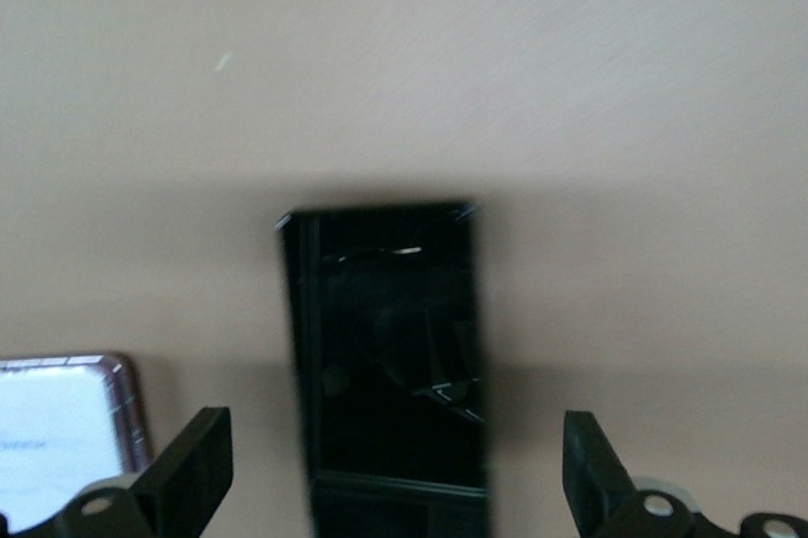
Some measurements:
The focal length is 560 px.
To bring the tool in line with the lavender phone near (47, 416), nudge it left.
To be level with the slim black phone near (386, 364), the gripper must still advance 3 centimetres.
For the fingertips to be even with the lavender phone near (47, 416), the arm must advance 5 centimetres.
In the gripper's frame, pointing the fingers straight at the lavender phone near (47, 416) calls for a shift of 14 centimetres left and 2 centimetres down.
